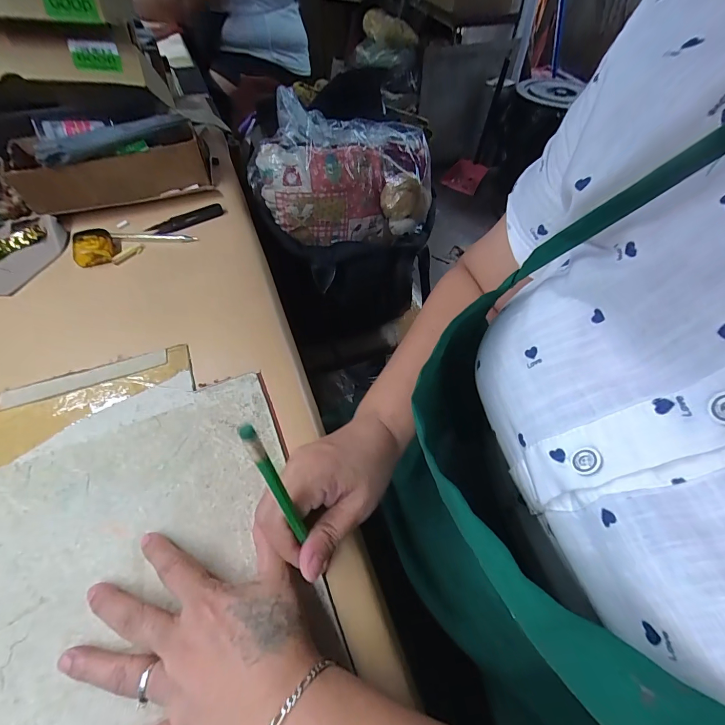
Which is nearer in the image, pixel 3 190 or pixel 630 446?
pixel 630 446

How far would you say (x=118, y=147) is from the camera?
1.413 ft

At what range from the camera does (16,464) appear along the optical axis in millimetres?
284

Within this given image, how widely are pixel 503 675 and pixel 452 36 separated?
2674mm

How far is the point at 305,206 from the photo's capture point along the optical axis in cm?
52.6

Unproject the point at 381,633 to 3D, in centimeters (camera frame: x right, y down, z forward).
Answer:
(1.2, 17.9, 23.9)

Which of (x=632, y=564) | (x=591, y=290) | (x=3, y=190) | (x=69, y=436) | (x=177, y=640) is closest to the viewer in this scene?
(x=632, y=564)

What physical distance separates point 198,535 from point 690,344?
12.02 inches

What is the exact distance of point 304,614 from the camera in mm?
214

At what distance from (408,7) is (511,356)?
7.996 feet

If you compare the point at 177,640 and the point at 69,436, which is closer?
the point at 177,640

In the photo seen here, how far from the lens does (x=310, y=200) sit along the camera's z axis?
1.713ft

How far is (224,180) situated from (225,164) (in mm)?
52

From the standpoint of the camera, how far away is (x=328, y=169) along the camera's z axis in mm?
508

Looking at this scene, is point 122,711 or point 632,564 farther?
point 122,711

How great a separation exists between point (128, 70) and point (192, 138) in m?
0.095

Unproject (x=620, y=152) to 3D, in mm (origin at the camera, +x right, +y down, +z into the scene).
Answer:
(114, -93, 159)

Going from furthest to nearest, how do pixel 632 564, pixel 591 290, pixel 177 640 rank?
pixel 177 640 > pixel 591 290 > pixel 632 564

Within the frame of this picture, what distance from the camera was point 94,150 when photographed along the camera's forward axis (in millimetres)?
425

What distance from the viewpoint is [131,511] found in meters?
0.269

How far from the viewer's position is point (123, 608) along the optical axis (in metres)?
0.216

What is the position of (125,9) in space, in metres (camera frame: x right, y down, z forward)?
(-0.301, -0.448, 0.459)

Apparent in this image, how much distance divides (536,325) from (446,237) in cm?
171.2
